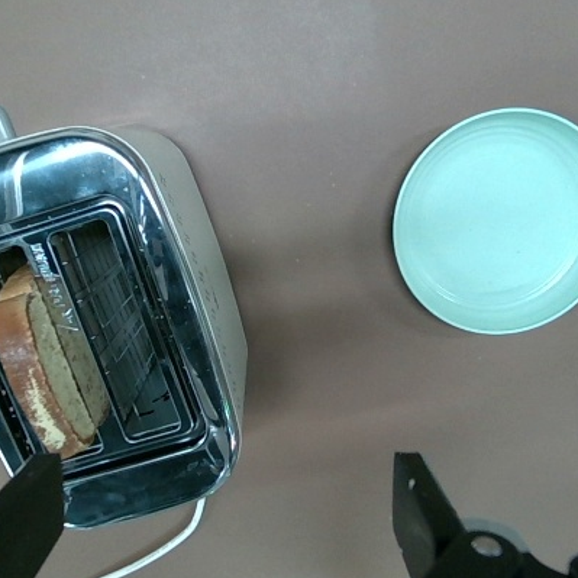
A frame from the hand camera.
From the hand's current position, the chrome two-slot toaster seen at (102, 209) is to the left.
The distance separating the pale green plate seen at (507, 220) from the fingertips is 42.1 cm.
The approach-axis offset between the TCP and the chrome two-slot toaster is 15.9 cm.
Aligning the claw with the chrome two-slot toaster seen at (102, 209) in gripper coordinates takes 8.2 cm left and 7.3 cm up.
